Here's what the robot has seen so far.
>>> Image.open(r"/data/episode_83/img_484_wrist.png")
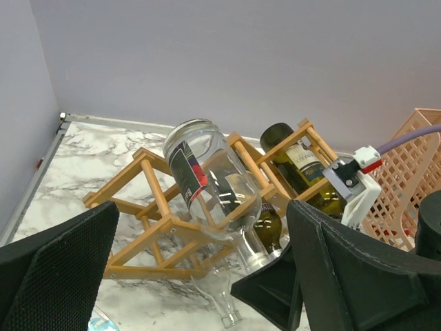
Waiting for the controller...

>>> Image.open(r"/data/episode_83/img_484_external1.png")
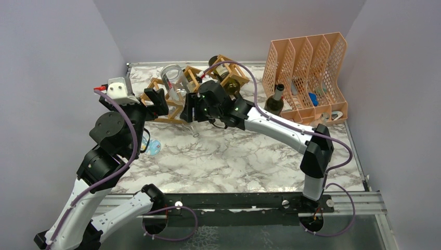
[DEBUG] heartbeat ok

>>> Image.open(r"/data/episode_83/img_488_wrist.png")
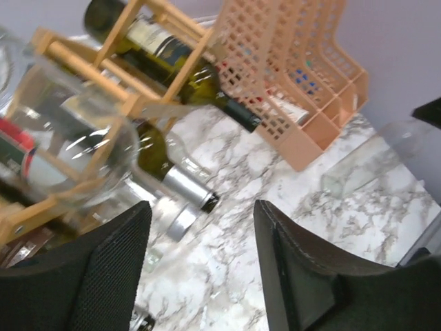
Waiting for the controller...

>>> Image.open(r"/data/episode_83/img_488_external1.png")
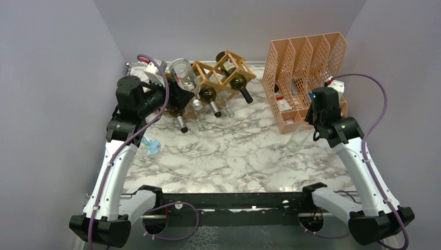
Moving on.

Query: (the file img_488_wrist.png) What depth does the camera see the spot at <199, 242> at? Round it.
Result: 49 centimetres
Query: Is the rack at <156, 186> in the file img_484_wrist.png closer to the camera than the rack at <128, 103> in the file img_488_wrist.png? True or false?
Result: false
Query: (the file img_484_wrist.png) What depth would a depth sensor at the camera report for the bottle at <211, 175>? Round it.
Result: 37 centimetres
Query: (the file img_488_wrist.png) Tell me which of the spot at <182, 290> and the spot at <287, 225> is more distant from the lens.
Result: the spot at <182, 290>
